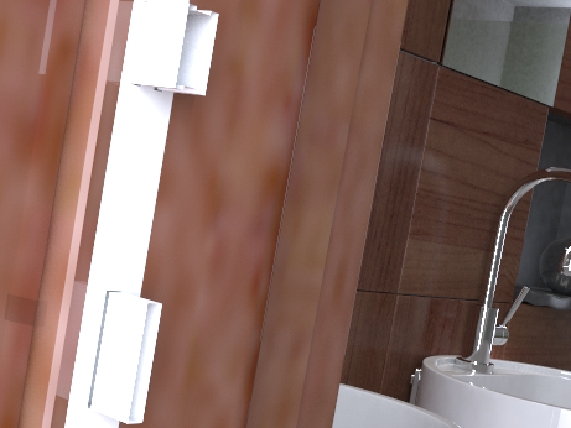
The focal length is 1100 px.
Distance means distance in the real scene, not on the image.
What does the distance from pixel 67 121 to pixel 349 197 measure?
13 cm

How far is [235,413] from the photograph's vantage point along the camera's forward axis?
0.28 metres

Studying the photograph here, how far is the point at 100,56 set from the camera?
23cm

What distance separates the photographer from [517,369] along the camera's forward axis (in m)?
1.67

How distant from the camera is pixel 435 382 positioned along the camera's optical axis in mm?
1417

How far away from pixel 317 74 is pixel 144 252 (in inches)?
3.9

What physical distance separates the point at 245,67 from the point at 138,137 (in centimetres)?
4

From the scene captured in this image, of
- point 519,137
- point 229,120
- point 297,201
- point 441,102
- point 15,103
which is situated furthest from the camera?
point 519,137

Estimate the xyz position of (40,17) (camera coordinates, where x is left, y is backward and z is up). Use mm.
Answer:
(50, -232, 40)

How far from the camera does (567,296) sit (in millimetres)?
1810

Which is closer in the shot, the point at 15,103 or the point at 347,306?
the point at 15,103

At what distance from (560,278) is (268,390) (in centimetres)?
155

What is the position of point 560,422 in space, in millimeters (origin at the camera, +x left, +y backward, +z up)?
(-328, -1283, -249)

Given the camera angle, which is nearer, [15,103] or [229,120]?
[15,103]

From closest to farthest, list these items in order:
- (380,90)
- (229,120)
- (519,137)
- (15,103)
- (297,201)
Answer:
1. (15,103)
2. (229,120)
3. (297,201)
4. (380,90)
5. (519,137)

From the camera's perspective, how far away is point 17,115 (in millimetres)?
232

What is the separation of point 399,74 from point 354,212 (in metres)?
1.11

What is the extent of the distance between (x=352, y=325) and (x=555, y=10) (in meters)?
0.62

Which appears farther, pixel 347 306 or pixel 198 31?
pixel 347 306

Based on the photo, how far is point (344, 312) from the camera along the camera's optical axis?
13.9 inches

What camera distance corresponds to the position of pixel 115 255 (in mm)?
241

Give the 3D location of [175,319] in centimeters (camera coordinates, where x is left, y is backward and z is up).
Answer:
(3, -26, -2)

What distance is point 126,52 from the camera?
0.78ft
